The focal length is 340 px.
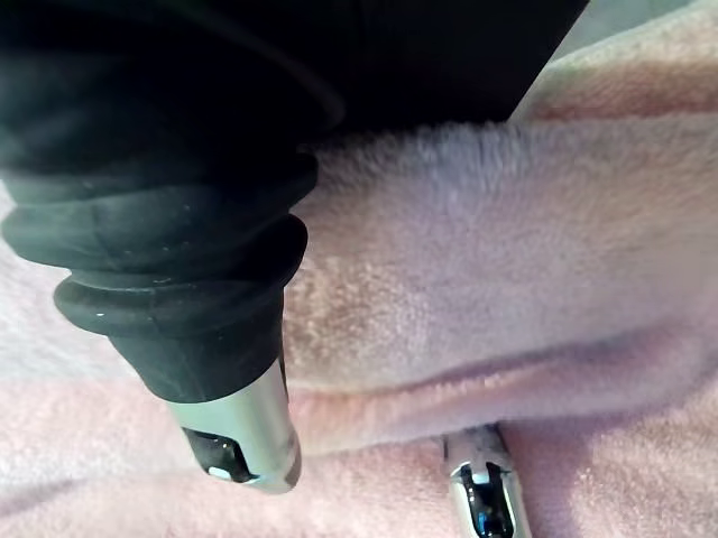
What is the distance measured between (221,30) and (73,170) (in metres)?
0.027

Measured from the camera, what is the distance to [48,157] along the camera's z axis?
43mm

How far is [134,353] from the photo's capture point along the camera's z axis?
0.064 m

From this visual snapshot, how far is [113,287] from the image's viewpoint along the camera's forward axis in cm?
6.2

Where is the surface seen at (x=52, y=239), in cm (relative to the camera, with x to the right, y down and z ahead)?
(-5.0, -0.7, 5.6)

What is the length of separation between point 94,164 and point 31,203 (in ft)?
0.067

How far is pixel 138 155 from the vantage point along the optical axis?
4.9cm

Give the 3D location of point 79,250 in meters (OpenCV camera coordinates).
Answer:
(-0.047, -0.006, 0.058)

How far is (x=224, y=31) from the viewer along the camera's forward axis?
0.042m

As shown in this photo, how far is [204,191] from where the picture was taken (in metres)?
0.059

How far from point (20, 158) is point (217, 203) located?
2.6 cm

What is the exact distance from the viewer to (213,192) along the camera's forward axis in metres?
0.059

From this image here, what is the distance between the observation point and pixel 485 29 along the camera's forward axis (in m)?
0.066

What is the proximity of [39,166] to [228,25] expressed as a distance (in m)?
0.031

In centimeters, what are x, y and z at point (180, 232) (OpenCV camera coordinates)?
(-3.0, -0.9, 6.0)

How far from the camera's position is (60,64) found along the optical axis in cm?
3.6

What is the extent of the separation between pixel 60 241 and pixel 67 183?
0.014 meters
